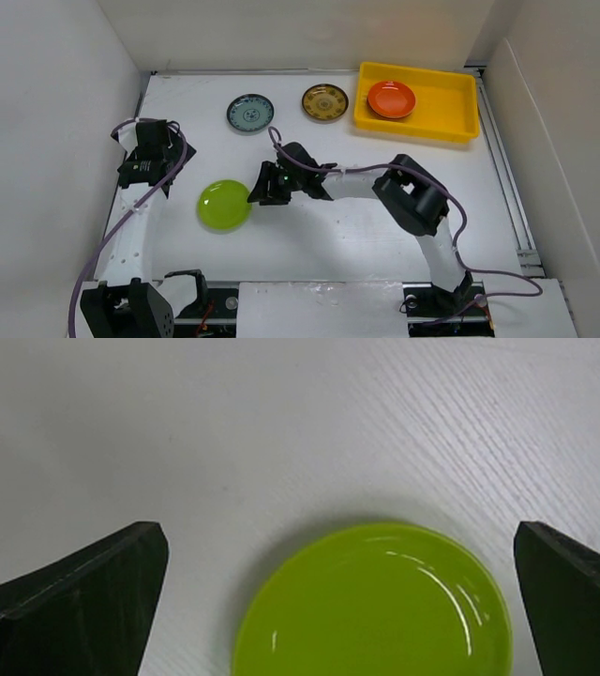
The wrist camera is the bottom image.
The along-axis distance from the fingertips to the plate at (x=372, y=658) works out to 1.5 in.
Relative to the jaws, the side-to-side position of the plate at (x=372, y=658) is 0.5 in to the right.
